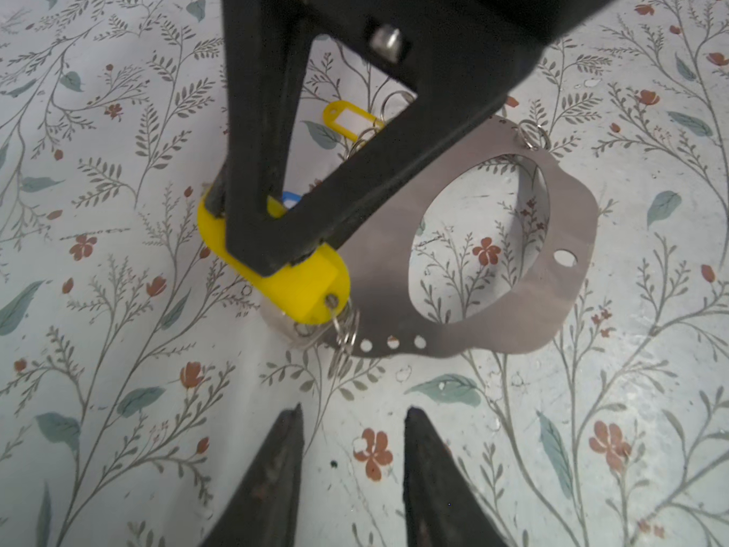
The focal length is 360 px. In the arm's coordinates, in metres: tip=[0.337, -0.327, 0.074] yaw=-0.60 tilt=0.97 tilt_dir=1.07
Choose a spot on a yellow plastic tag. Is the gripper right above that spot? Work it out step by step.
Yellow plastic tag: at (307, 288)
Where the gripper would land: (371, 431)
Error right in the picture ≈ -0.008 m
Error up in the picture ≈ 0.032 m
Picture right, in the arm's axes = (cos(yaw), sin(yaw)) = (cos(-0.60), sin(-0.60)) = (0.825, -0.565)
Picture up, in the arm's axes = (-sin(yaw), cos(yaw)) = (0.565, 0.825)
Move = error right × picture right + error up × picture up = -0.008 × (0.825, -0.565) + 0.032 × (0.565, 0.825) = (0.011, 0.031) m
Target = tip + move = (0.337, -0.327) + (0.011, 0.031) = (0.348, -0.296) m
Length of the move = √(0.011² + 0.031²) = 0.033 m
Lined up (within 0.02 m)? 0.033 ≥ 0.02, so no
